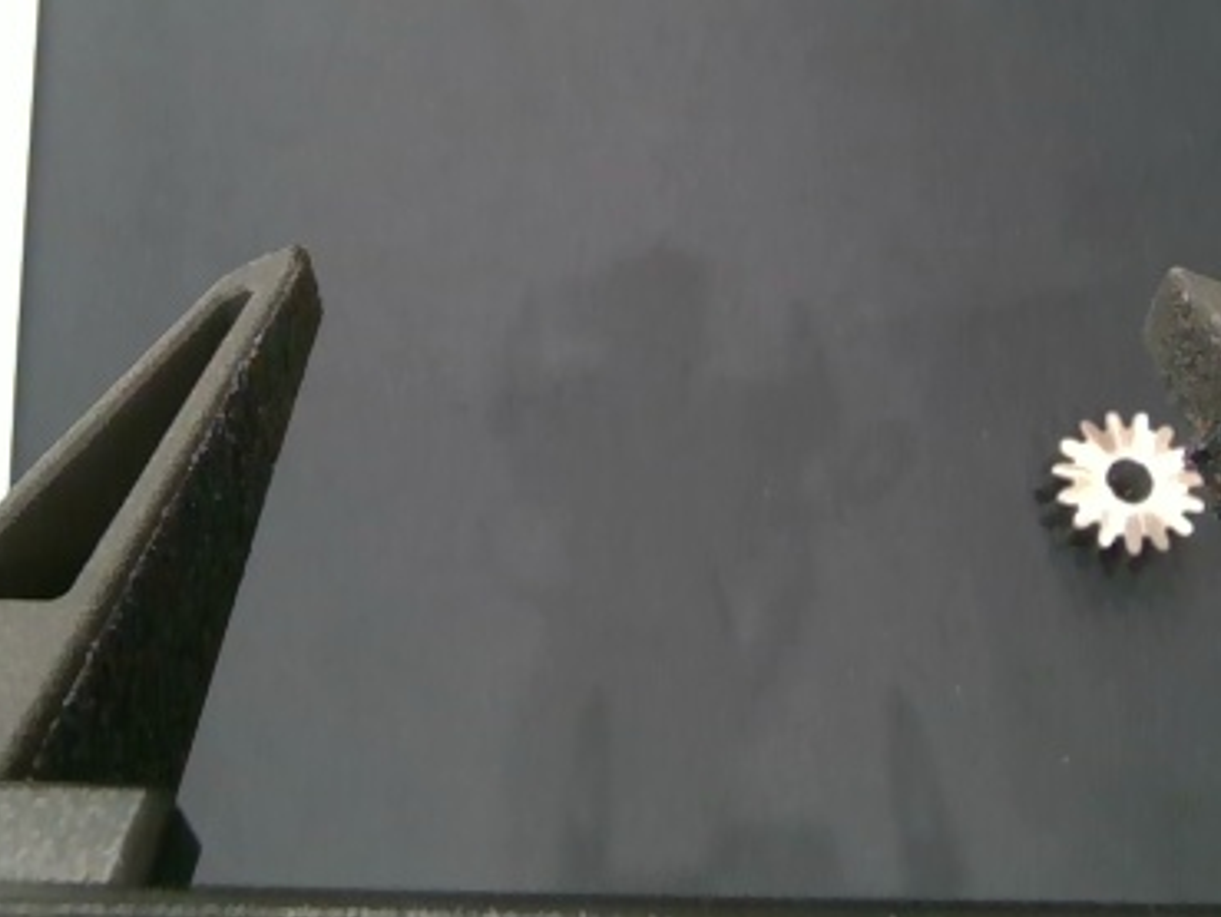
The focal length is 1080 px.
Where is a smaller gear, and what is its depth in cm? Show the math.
Position in the image: (1126, 471)
Edge pixels: (1086, 420), (1165, 546)
Span in pixels = √((1165 − 1086)² + (546 − 420)²) = 149 px
Actual span ≈ 5.0 cm
Distance from the camera = focal length × actual span ÷ span in pixels = 1080 × 5.0 ÷ 149 = 36.2 cm
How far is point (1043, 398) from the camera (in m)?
0.42
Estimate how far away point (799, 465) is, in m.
0.42
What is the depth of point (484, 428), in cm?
43.4
